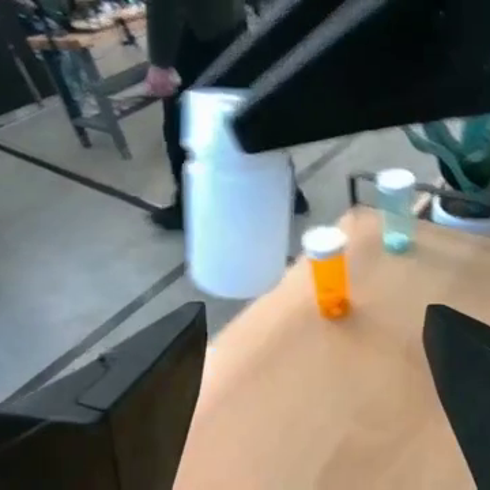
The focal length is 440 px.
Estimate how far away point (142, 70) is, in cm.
333.2
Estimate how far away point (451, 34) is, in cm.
11.7
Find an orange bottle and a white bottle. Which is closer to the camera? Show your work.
Orange bottle: pixel (325, 240), depth ≈ 28.4 cm
White bottle: pixel (237, 183), depth ≈ 11.7 cm
Compare the depths: 11.7 < 28.4
Answer: white bottle
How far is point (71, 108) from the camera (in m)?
3.42
